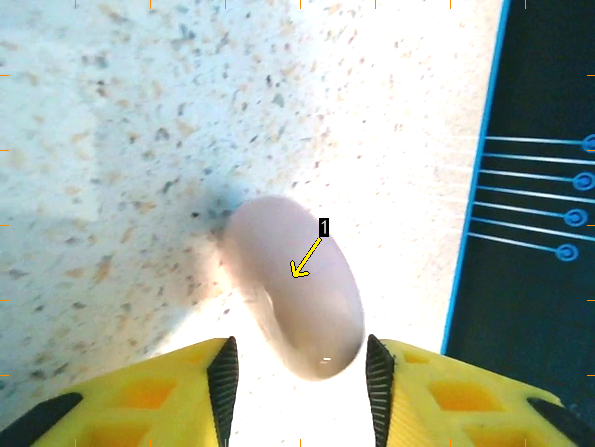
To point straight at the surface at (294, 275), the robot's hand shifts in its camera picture up.
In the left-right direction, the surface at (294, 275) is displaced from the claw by 0.2cm left.
